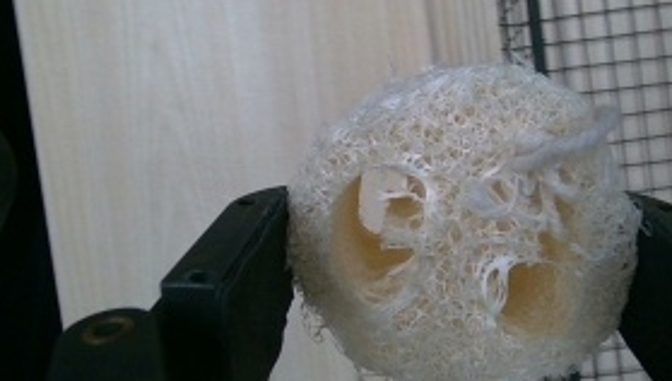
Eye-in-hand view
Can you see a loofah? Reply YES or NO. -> YES
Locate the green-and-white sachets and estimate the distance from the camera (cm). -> not in frame
